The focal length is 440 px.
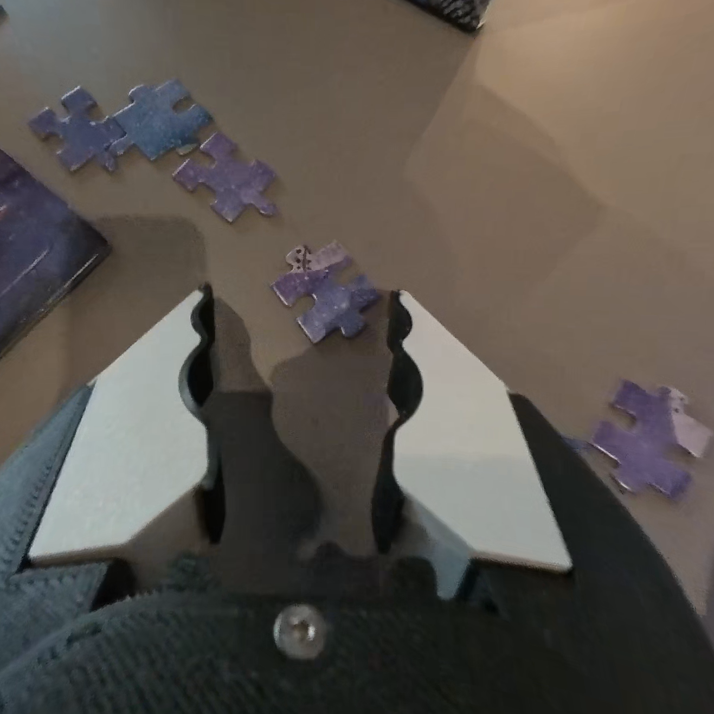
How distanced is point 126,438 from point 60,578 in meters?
0.025

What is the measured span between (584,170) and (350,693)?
191 mm

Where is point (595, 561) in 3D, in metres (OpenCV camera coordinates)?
(0.032, 0.028, 0.068)

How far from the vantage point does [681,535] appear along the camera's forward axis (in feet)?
0.508

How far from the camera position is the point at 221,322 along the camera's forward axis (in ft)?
0.493

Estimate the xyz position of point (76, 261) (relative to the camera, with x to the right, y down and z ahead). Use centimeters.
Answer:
(-10.4, -3.6, 14.7)

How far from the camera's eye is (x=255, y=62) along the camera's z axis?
17.2 cm

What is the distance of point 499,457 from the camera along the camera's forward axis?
0.081 meters

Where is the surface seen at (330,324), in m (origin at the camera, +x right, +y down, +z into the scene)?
(-0.011, -0.013, 0.155)

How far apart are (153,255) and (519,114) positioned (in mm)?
156

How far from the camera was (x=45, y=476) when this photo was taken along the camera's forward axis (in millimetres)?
67

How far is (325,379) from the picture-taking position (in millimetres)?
151

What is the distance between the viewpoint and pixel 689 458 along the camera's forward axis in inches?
6.29

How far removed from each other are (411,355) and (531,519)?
0.141 feet

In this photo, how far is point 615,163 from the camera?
0.180 meters

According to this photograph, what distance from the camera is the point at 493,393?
0.095 m

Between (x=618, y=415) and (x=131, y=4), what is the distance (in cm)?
25.4
